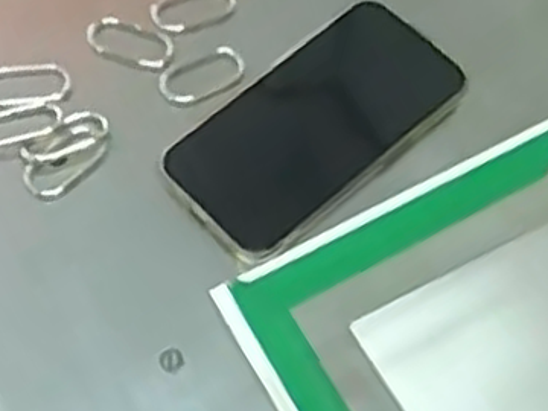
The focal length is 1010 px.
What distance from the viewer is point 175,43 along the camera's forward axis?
0.51m

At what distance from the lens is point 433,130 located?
503mm

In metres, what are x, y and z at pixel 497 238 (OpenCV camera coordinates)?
(0.100, 0.016, 0.482)

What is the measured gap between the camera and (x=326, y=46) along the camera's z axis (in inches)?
20.04

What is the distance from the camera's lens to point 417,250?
18.69 inches

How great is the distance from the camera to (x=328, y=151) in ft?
1.59

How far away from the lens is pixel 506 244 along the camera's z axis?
48.1 cm

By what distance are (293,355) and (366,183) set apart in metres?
0.09

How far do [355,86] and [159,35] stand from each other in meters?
0.10

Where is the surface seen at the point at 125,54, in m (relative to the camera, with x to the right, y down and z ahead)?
(-0.075, -0.077, 0.509)

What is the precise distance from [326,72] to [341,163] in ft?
0.16

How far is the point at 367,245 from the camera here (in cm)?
47.2

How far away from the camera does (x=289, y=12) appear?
0.52 meters

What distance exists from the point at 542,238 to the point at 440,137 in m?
0.07

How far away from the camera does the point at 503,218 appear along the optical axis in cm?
48.7

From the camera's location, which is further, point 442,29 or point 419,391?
point 442,29

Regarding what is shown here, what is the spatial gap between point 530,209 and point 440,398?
4.13 inches

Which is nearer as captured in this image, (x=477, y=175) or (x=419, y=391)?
(x=419, y=391)

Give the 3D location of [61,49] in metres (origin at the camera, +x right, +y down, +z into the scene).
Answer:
(-0.107, -0.079, 0.503)
